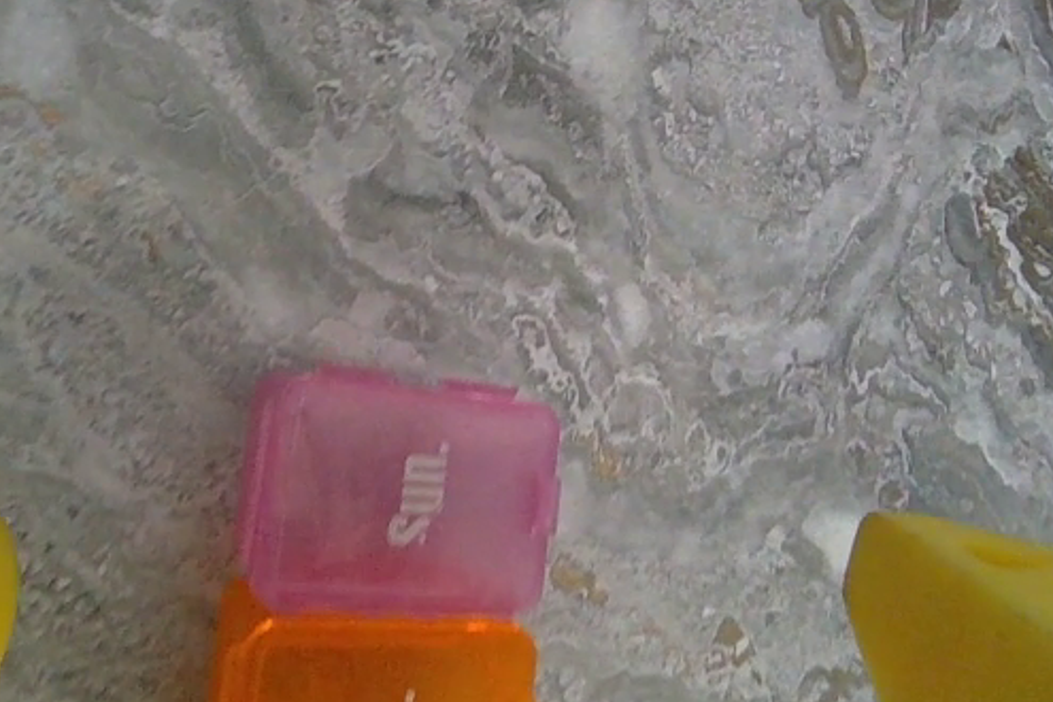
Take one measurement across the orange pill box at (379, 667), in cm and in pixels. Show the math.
True size: about 4.1 cm
Edge pixels: (215, 667), (535, 667)
Apparent size = 535 - 215 = 320 px
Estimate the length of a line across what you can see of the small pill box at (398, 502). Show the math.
True size: about 2.8 cm
Edge pixels: (395, 613), (403, 383)
Apparent size = sqrt((403 - 395)^2 + (613 - 383)^2) = 230 px
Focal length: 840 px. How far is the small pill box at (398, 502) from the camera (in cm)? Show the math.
Distance from the camera = focal length * true size / apparent size = 840 * 2.8 / 230 = 10.2 cm
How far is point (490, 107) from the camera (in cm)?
13.7
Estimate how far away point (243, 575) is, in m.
0.11
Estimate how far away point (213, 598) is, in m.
0.12
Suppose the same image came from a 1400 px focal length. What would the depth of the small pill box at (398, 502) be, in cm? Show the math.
Distance from the camera = focal length * true size / apparent size = 1400 * 2.8 / 230 = 17.0 cm
